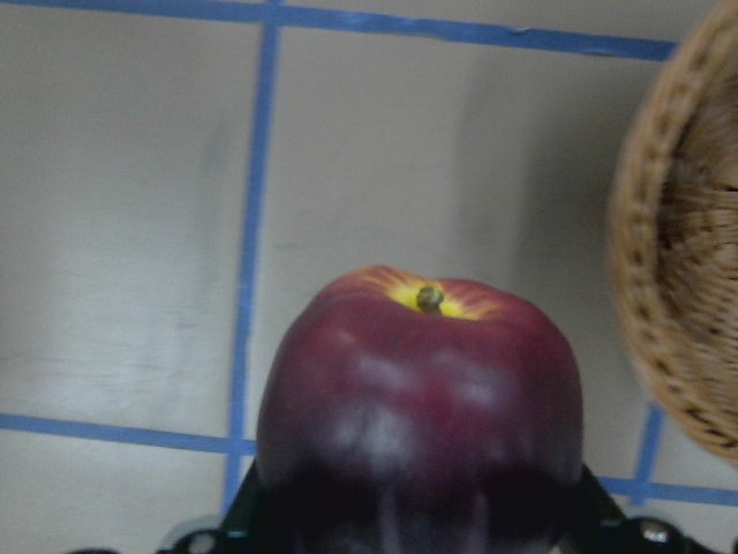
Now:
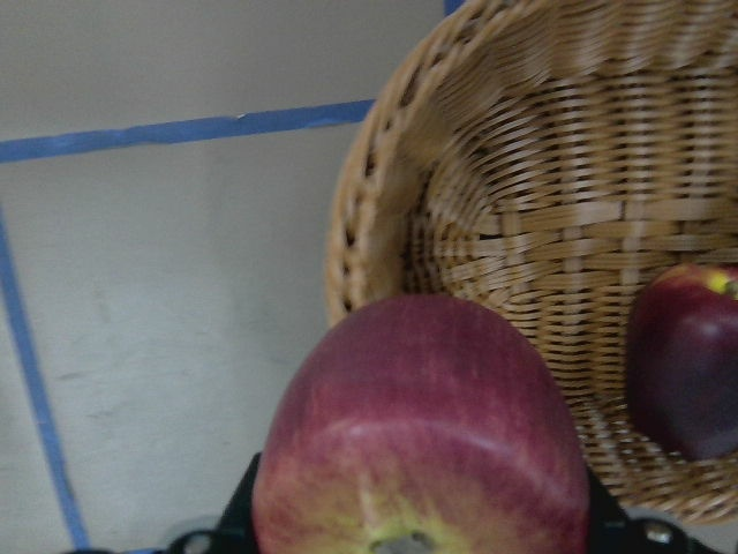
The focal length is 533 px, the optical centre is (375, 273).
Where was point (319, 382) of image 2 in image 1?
moved
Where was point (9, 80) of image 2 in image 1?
out of view
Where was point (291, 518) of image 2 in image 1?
moved
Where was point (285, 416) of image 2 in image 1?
moved
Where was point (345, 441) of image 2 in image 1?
moved
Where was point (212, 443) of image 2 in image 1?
hidden
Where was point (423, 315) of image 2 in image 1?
moved
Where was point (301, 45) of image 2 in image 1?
out of view
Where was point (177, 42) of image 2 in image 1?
out of view
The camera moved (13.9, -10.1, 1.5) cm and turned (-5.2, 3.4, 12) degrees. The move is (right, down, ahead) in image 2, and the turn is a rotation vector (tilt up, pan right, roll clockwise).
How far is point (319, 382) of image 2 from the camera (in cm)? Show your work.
Same point in image 1: it moved, so can't triangulate
Depth ~ 12.3 cm
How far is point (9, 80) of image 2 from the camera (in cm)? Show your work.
Same point in image 1: out of view, so can't triangulate
Depth ~ 23.4 cm
